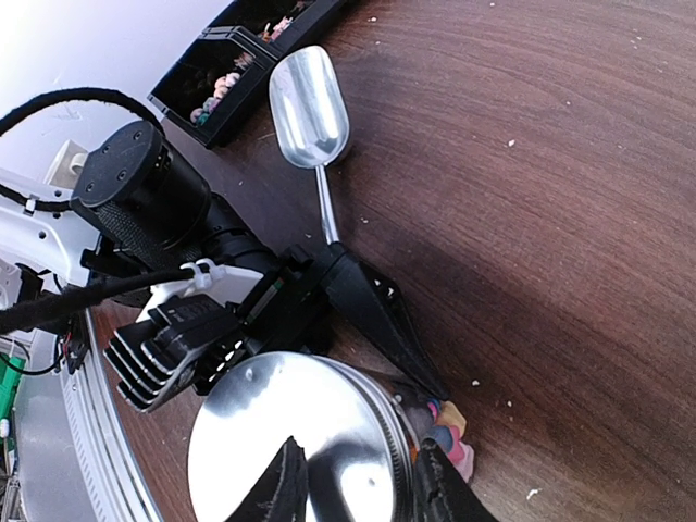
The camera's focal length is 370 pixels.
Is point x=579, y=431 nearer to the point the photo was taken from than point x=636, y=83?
Yes
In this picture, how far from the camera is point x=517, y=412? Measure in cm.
Roughly 16.2 centimetres
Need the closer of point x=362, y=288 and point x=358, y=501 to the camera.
Point x=358, y=501
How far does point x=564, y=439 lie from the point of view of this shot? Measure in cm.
Roughly 14.4 centimetres
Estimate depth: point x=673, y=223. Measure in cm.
Roughly 14.9 centimetres
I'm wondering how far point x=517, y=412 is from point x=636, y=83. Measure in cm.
Roughly 23.1 centimetres
